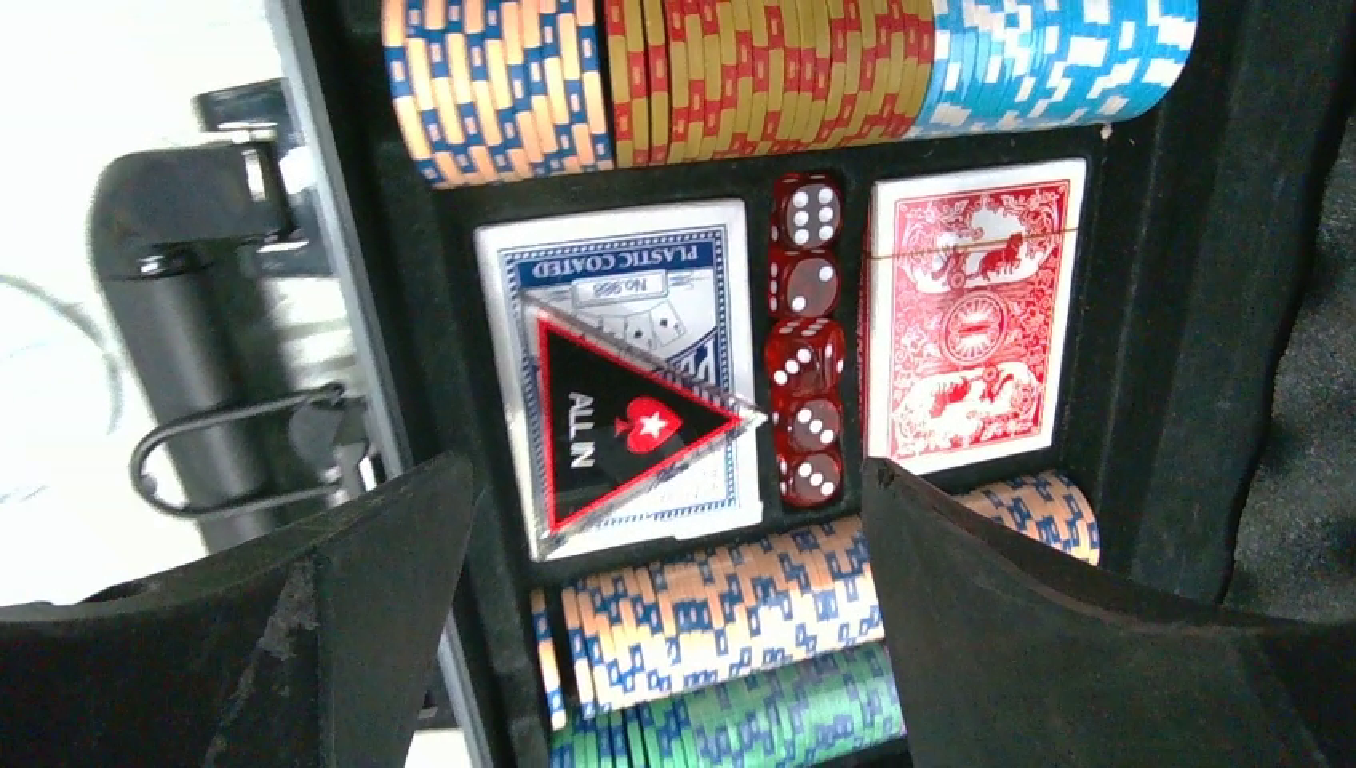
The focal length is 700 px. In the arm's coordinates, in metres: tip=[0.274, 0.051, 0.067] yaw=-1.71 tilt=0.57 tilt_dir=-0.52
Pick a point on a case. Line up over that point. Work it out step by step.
Case: pixel (1208, 168)
Spot straight below the gripper: (642, 417)
Offset right in the image ≈ 0.145 m
Offset up in the image ≈ 0.059 m
Image right, in the arm's axes = (cos(yaw), sin(yaw)) = (cos(-1.71), sin(-1.71)) = (-0.139, -0.990)
Image up, in the arm's axes = (-sin(yaw), cos(yaw)) = (0.990, -0.139)
Move = offset right · image right + offset up · image up = 0.145 · (-0.139, -0.990) + 0.059 · (0.990, -0.139) = (0.038, -0.152) m
Goal = tip + move = (0.274, 0.051) + (0.038, -0.152) = (0.312, -0.101) m
Distance to move = √(0.038² + (-0.152)²) = 0.157 m
Already lined up (within 0.02 m)? 0.157 ≥ 0.02, so no
